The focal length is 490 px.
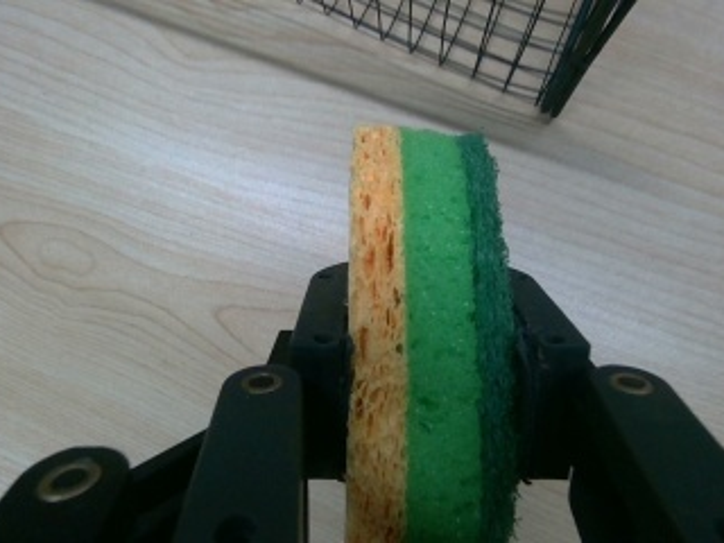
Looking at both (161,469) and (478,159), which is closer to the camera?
(161,469)

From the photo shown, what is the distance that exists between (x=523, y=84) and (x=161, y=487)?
18.3 cm

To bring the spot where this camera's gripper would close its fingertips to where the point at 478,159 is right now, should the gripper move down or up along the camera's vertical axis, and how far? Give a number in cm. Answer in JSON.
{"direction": "up", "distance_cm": 2.6}

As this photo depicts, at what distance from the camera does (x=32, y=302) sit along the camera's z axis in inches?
7.75

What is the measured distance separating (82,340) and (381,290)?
16.0 centimetres

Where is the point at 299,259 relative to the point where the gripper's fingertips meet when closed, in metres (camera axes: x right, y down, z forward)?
(-0.036, -0.011, 0.075)

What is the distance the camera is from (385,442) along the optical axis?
7.2cm

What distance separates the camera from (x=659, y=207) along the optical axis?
6.93 inches

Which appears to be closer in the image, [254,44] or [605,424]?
[605,424]

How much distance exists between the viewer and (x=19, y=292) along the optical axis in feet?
0.650

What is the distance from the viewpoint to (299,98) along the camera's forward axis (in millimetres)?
198

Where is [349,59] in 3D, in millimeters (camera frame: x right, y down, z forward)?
(-5, -86, 199)

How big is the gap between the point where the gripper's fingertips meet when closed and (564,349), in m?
0.043

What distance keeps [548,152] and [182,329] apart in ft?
0.506

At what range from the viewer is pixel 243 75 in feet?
0.664

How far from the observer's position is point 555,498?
165 millimetres

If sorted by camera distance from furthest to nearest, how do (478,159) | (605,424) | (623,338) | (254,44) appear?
(254,44) → (623,338) → (478,159) → (605,424)

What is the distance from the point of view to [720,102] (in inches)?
7.08

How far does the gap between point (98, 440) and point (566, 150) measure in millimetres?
206

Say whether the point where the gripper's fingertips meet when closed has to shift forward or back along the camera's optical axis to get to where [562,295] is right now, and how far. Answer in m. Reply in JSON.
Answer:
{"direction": "forward", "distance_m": 0.063}

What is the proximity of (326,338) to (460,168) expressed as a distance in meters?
0.038

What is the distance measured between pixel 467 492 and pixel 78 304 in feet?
0.585

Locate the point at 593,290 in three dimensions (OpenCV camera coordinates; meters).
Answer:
(0.084, 0.007, 0.174)

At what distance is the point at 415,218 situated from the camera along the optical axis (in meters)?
0.081

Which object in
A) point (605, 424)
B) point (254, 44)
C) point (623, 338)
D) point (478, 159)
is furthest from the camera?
point (254, 44)

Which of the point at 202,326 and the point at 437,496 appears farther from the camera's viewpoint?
the point at 202,326

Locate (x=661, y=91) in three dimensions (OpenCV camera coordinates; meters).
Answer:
(0.115, -0.069, 0.183)
